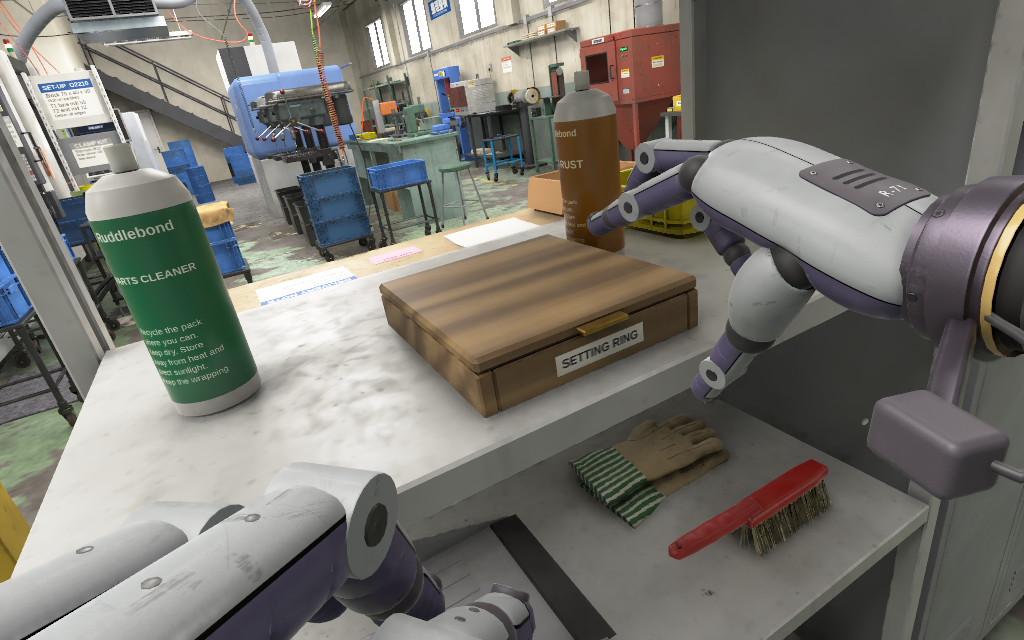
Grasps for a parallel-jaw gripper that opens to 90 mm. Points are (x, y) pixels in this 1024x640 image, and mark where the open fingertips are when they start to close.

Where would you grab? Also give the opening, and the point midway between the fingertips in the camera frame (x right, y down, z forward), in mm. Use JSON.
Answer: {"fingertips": [[734, 501], [776, 536]], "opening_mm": 72, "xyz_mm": [319, 260, 710]}

